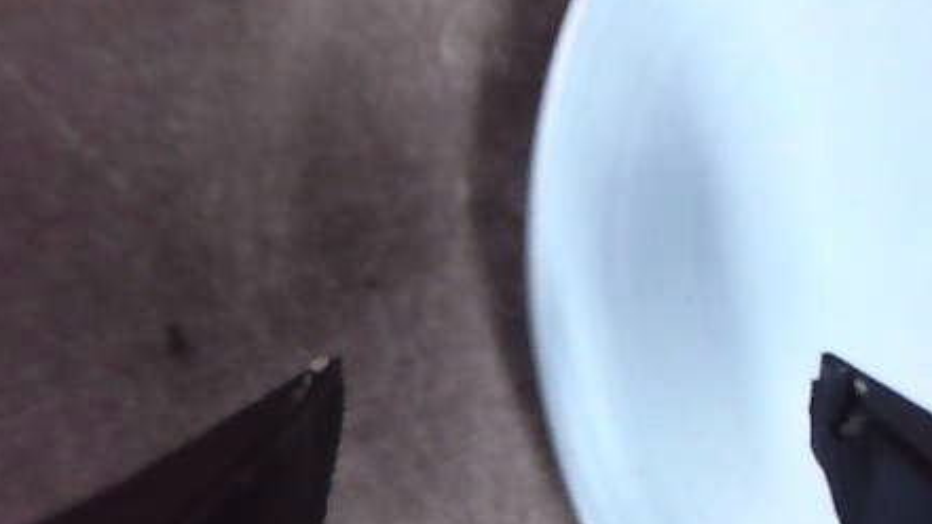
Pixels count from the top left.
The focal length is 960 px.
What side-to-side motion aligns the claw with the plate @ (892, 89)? right 6.4 centimeters
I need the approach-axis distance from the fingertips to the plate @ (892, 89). 7.7 centimeters
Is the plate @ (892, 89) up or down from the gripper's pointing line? up
